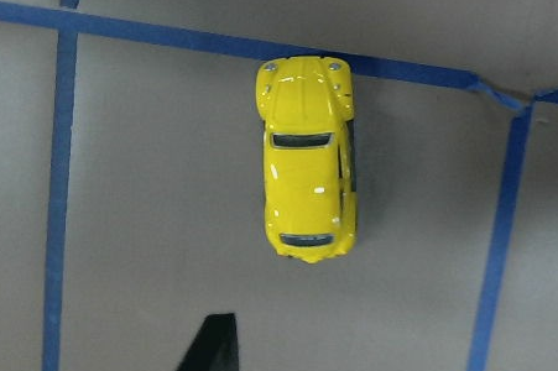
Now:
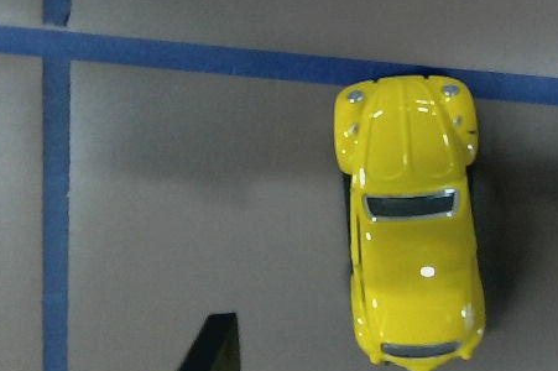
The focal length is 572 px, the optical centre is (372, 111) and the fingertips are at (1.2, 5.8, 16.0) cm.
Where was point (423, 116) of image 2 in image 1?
[314, 83]
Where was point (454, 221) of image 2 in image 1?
[329, 152]
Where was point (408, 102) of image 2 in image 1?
[305, 72]
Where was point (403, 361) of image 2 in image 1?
[297, 251]
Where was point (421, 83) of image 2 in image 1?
[317, 61]
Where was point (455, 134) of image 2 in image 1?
[335, 95]
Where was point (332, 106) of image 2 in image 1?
[255, 73]
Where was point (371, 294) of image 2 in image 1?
[274, 201]
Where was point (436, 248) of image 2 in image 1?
[316, 169]
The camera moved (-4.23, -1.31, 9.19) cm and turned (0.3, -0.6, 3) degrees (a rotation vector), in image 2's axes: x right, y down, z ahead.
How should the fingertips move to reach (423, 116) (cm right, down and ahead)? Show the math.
Same point in image 1: (314, 83)
Lens distortion: small
Corrected for the turn = (314, 83) rotated by (-0.3, 0.6, -3) degrees = (319, 89)
Shift in x = 319 − 423 = -104 px
Pixels from centre = 319 − 372 = -53 px
Depth = (focal length × move right − pixels from centre × move ahead) ÷ shift = (572 × (-4.23) − (-53) × 9.19) ÷ (-104) = (-2419.56 − (-487.07)) ÷ (-104) = -1932.49 ÷ (-104) = 18.6 cm
Right of the camera = (x − centre x) × depth ÷ focal length = (423 − 372) × 18.6 ÷ 572 = 1.7 cm
Down from the camera = (y − centre y) × depth ÷ focal length = (116 − 111) × 18.6 ÷ 572 = 0.2 cm
From the fingertips = (right, down, depth) − fingertips = (1.7, 0.2, 18.6) − (1.2, 5.8, 16.0) = (0.5, -5.6, 2.6) cm
Between the fingers? no
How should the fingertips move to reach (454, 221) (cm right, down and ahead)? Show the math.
Same point in image 1: (329, 152)
Lens distortion: small
Corrected for the turn = (329, 152) rotated by (-0.3, 0.6, -3) degrees = (337, 157)
Shift in x = 337 − 454 = -117 px
Pixels from centre = 337 − 372 = -35 px
Depth = (focal length × move right − pixels from centre × move ahead) ÷ shift = (572 × (-4.23) − (-35) × 9.19) ÷ (-117) = (-2419.56 − (-321.65)) ÷ (-117) = -2097.91 ÷ (-117) = 17.9 cm
Right of the camera = (x − centre x) × depth ÷ focal length = (454 − 372) × 17.9 ÷ 572 = 2.6 cm
Down from the camera = (y − centre y) × depth ÷ focal length = (221 − 111) × 17.9 ÷ 572 = 3.4 cm
From the fingertips = (right, down, depth) − fingertips = (2.6, 3.4, 17.9) − (1.2, 5.8, 16.0) = (1.4, -2.4, 1.9) cm
Between the fingers? no
